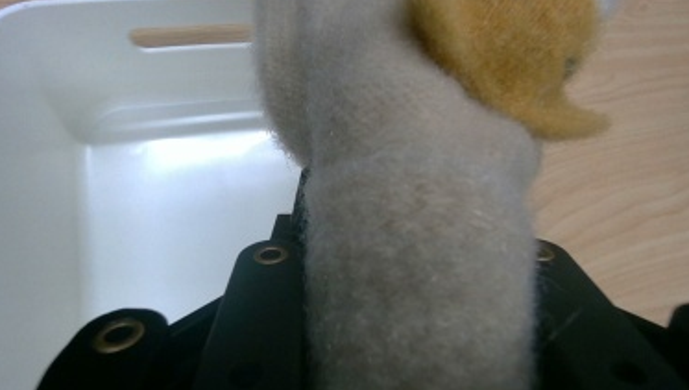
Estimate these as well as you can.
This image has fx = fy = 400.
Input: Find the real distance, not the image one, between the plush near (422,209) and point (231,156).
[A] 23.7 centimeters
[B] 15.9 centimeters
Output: [A] 23.7 centimeters
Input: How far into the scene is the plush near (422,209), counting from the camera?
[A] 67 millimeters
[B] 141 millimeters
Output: [A] 67 millimeters
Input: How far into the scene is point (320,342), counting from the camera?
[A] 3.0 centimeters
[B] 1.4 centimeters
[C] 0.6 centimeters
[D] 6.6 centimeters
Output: [D] 6.6 centimeters
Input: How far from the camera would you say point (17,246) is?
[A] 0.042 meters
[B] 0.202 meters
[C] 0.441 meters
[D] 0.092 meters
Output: [B] 0.202 meters
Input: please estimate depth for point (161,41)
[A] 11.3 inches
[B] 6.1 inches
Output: [A] 11.3 inches
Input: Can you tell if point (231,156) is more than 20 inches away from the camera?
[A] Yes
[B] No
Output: [B] No
